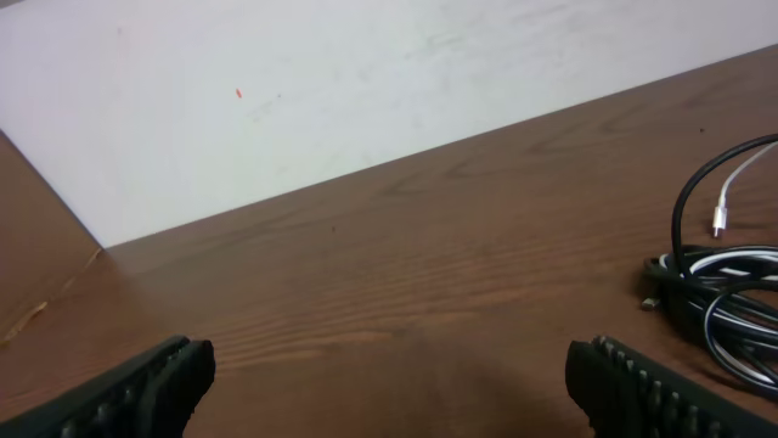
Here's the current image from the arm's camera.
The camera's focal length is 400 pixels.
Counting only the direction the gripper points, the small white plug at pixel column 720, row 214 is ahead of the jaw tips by 0.211 m.
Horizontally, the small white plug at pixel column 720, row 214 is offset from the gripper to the right.
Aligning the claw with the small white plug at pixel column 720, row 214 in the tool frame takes 0.261 m right and 0.061 m down.
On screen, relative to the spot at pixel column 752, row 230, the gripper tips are lower.
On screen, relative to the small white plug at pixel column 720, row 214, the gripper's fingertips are lower.
